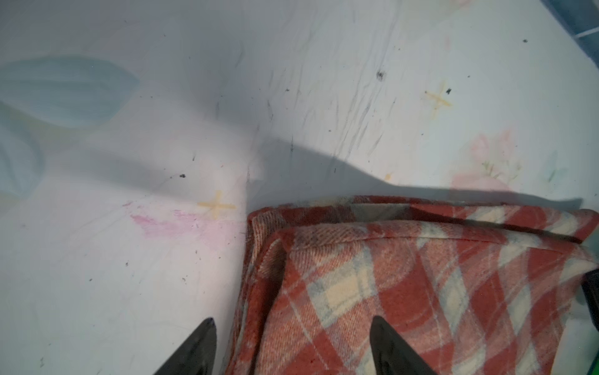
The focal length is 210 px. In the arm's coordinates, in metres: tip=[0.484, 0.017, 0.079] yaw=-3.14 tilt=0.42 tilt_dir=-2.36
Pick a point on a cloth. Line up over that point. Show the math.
Cloth: at (469, 275)
Spot straight below the gripper: (270, 277)
Error right in the picture: about 0.186 m
Error up in the picture: about -0.029 m
Picture right, in the arm's axes = (cos(yaw), sin(yaw)) = (cos(-3.14), sin(-3.14)) = (-1.000, -0.002)
Picture up, in the arm's axes = (-sin(yaw), cos(yaw)) = (0.002, -1.000)
Move = error right * picture right + error up * picture up = 0.186 * (-1.000, -0.002) + (-0.029) * (0.002, -1.000) = (-0.186, 0.029) m
Target = tip + move = (0.484, 0.017) + (-0.186, 0.029) = (0.298, 0.046) m
Distance to move = sqrt((-0.186)^2 + 0.029^2) = 0.188 m
Lined up before moving (within 0.02 m)? 0.188 >= 0.02, so no
